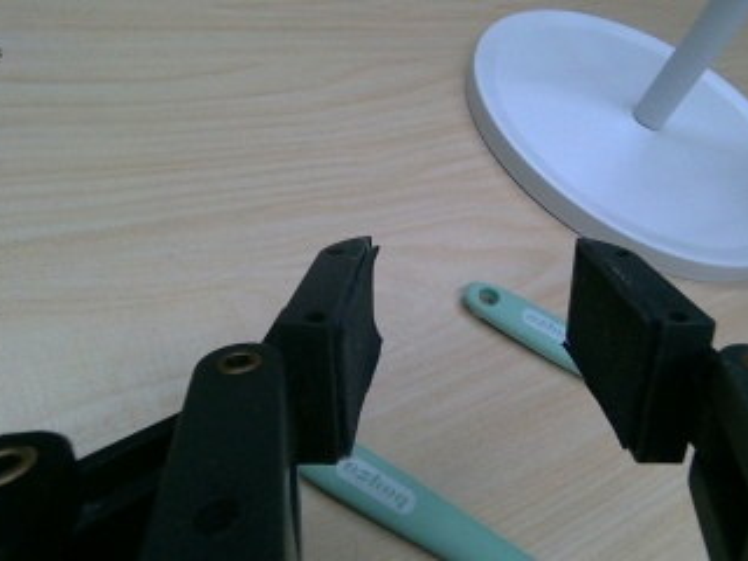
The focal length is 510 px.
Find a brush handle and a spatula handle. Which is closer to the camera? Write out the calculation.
Brush handle: pixel (414, 508), depth ≈ 14.1 cm
Spatula handle: pixel (524, 328), depth ≈ 18.6 cm
Compare the depths: 14.1 < 18.6
Answer: brush handle
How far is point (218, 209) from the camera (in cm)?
18.6
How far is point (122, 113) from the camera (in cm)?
19.9
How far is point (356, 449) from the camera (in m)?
0.15
